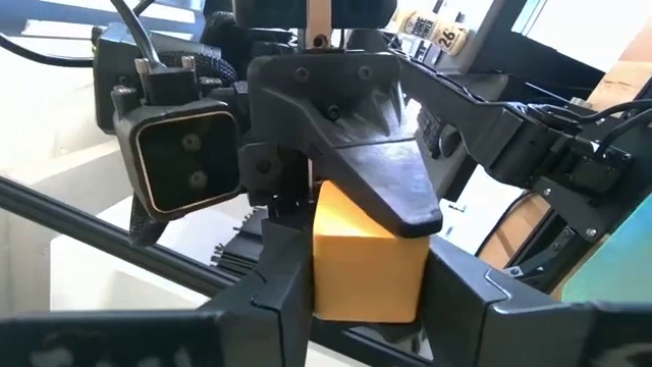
In this image, is the orange block less than 10 mm from the tips of the fingers?
Answer: No.
